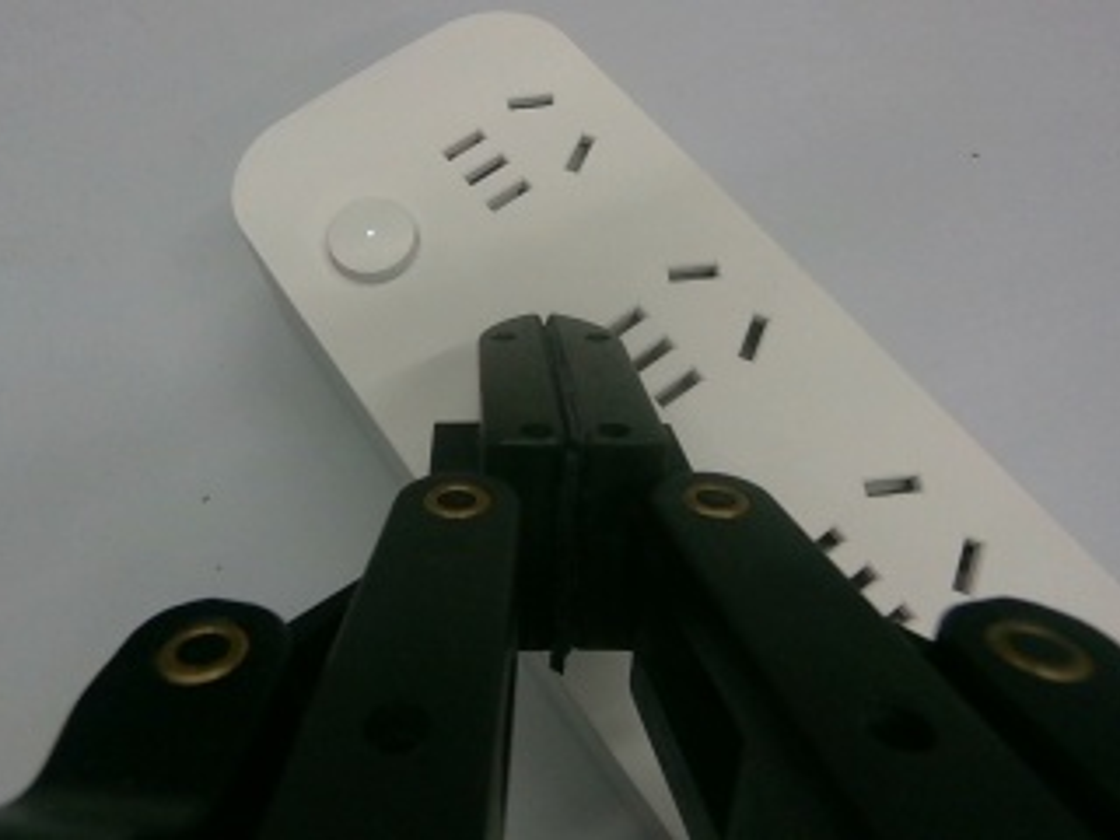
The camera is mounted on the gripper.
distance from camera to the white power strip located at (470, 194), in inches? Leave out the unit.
5
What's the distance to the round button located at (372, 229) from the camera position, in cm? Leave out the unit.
12
